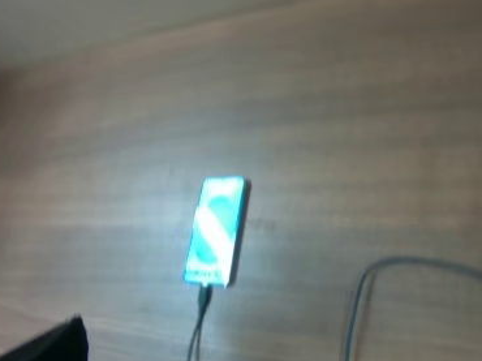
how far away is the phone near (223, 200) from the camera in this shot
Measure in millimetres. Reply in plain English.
Looking through the camera, the phone near (223, 200) is about 577 millimetres away.
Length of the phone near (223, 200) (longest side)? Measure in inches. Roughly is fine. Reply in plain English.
Physically, the phone near (223, 200) is about 6 inches in length.
